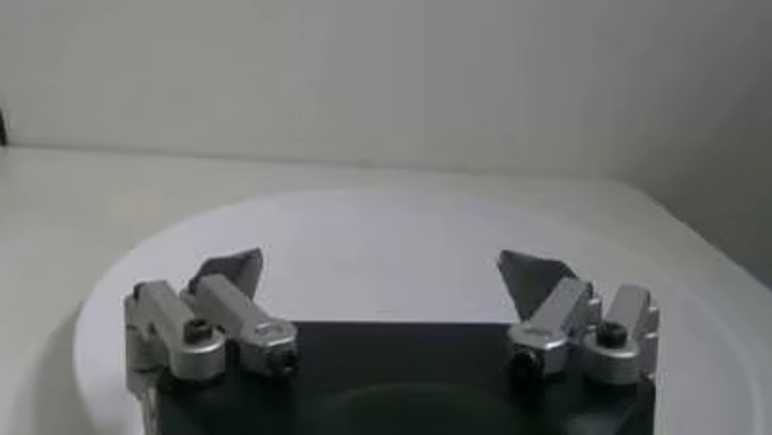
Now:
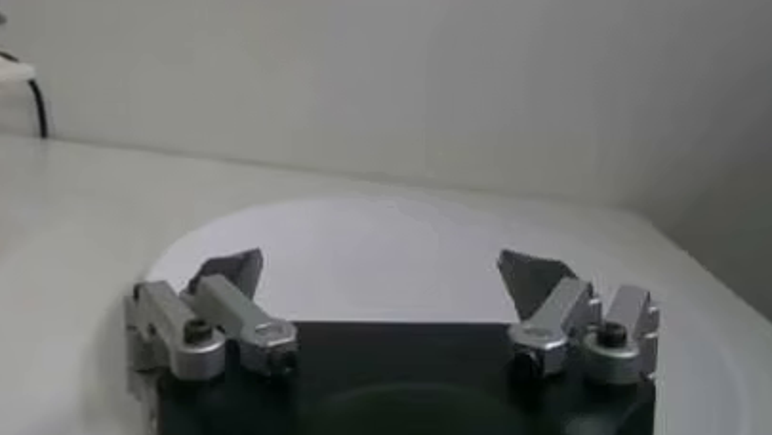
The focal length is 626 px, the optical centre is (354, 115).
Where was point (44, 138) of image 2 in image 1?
[2, 144]
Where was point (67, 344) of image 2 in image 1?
[4, 382]
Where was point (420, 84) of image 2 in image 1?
[397, 64]
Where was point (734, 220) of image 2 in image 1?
[734, 187]
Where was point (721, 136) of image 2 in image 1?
[716, 100]
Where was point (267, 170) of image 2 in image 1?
[241, 164]
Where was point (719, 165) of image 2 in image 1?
[715, 130]
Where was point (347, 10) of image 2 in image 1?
out of view
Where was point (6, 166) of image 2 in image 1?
out of view
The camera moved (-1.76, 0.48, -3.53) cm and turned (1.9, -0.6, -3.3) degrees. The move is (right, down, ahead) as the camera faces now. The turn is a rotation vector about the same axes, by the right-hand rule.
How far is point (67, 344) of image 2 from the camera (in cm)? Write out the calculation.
In image 1: (4, 382)
Lens distortion: small
With the camera's turn undone = (4, 382) rotated by (-1.9, 0.6, 3.3) degrees = (-8, 384)
Shift in x = -8 - 67 = -75 px
Pixels from centre = -8 - 354 = -362 px
Depth = (focal length * move right - pixels from centre * move ahead) / shift = (626 * (-1.76) - (-362) * (-3.53)) / (-75) = (-1101.76 - 1277.86) / (-75) = -2379.62 / (-75) = 31.7 cm
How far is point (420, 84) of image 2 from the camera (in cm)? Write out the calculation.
In image 1: (397, 64)
Lens distortion: small
With the camera's turn undone = (397, 64) rotated by (-1.9, 0.6, 3.3) degrees = (406, 88)
Shift in x = 406 - 420 = -14 px
Pixels from centre = 406 - 354 = 52 px
Depth = (focal length * move right - pixels from centre * move ahead) / shift = (626 * (-1.76) - 52 * (-3.53)) / (-14) = (-1101.76 - (-183.56)) / (-14) = -918.2 / (-14) = 65.6 cm
